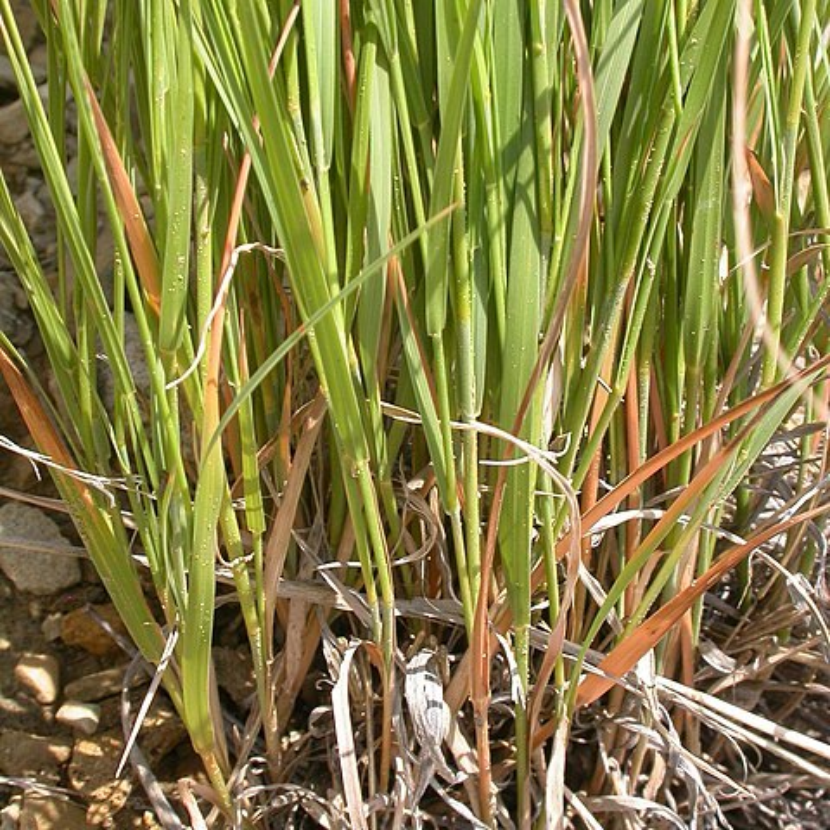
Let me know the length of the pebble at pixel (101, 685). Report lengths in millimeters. I make the pebble at pixel (101, 685) about 40 mm.
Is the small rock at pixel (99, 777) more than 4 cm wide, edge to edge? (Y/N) N
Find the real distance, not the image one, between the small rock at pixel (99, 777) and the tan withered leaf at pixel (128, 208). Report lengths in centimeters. I'd say 29.7 cm.
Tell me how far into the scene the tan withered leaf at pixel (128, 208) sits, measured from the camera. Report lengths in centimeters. Close to 66.8 cm.
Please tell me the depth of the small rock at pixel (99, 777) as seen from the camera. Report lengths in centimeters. 82.2 cm or so.
